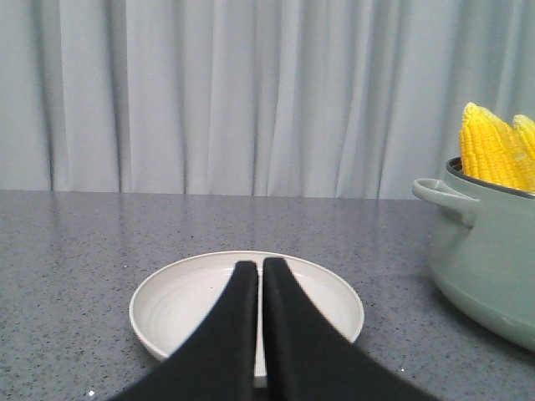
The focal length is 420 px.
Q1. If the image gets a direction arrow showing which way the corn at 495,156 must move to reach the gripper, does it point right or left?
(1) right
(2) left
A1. 2

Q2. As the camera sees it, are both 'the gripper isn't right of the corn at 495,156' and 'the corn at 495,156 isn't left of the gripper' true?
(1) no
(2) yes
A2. 2

